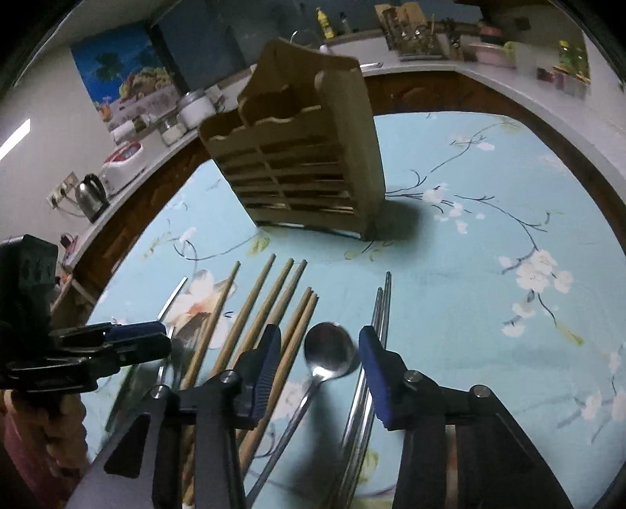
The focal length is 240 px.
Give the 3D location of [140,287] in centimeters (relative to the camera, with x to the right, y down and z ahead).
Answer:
(-26.3, 2.9, 28.6)

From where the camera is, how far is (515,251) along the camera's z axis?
142mm

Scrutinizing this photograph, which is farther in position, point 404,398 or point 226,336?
point 226,336

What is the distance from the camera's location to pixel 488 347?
0.113 m

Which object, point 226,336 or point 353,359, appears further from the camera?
point 226,336

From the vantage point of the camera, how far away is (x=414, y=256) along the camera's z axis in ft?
0.574

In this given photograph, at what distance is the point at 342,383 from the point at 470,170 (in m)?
0.254

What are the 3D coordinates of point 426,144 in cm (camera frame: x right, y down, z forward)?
(15.2, -17.4, 28.1)

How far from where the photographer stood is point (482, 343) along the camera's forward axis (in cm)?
11.7

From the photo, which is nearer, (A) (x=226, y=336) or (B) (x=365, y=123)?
(B) (x=365, y=123)

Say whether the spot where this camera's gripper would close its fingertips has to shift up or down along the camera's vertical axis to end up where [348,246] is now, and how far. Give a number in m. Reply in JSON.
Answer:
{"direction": "up", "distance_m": 0.056}

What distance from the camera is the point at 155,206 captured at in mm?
981

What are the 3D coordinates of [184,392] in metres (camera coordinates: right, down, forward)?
(-0.049, 0.046, 0.070)

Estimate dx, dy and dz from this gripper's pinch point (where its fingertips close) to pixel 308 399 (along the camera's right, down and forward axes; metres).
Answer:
(-0.007, 0.044, 0.004)

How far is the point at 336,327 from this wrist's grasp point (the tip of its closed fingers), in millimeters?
18

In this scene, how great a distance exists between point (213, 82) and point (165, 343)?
234.3cm

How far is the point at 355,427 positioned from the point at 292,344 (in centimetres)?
7.1

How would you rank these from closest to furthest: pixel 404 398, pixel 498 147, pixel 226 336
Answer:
pixel 404 398
pixel 226 336
pixel 498 147

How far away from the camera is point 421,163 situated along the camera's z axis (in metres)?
0.252

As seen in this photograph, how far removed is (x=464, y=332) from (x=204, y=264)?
10.41 inches

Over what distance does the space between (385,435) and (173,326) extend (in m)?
0.218

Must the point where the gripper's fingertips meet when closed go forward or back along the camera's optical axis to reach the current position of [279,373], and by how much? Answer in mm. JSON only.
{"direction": "forward", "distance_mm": 19}

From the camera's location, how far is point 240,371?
8.4 centimetres

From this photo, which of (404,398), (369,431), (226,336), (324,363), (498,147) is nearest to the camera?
(404,398)

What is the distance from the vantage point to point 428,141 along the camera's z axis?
0.933 feet

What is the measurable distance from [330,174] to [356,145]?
0.094 ft

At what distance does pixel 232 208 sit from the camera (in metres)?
0.328
